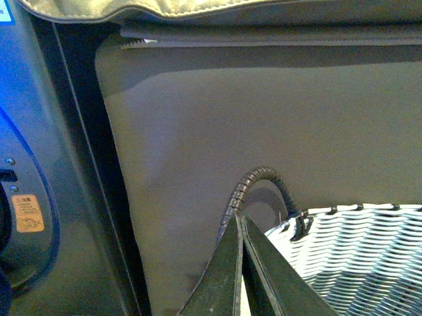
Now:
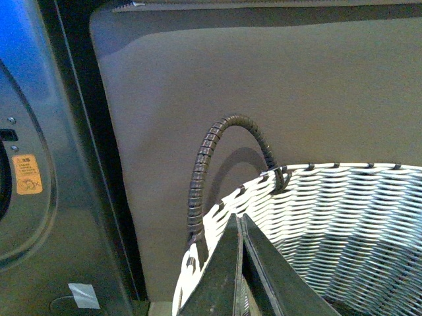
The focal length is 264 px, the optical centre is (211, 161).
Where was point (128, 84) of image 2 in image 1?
[136, 124]
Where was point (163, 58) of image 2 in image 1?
[176, 99]
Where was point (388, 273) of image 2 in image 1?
[406, 311]
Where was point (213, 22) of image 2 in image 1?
[233, 62]
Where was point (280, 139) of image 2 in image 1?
[300, 180]
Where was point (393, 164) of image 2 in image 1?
[420, 206]
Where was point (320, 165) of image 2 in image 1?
[342, 208]
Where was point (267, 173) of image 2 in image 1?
[288, 222]
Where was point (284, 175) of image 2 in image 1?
[305, 220]
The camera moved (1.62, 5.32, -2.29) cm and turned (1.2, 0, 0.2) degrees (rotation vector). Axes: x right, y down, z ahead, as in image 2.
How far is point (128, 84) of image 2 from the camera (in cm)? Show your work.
Same point in image 1: (136, 124)
Lens distortion: small
With the camera's turn undone = (136, 124) rotated by (-1.2, 0, -0.2) degrees = (136, 130)
Disparity in y = 130 − 84 = 46 px
Pixels from centre = 130 − 161 = -31 px
Depth = (focal length × move down − pixels from centre × move ahead) ÷ disparity = (264 × 5.32 − (-31) × (-2.29)) ÷ 46 = (1404.48 − 70.99) ÷ 46 = 1333.49 ÷ 46 = 29.0 cm
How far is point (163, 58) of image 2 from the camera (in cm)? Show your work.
Same point in image 1: (176, 99)
Lens distortion: small
With the camera's turn undone = (176, 99) rotated by (-1.2, 0, -0.2) degrees = (176, 105)
Disparity in y = 105 − 58 = 47 px
Pixels from centre = 105 − 161 = -56 px
Depth = (focal length × move down − pixels from centre × move ahead) ÷ disparity = (264 × 5.32 − (-56) × (-2.29)) ÷ 47 = (1404.48 − 128.24) ÷ 47 = 1276.24 ÷ 47 = 27.2 cm
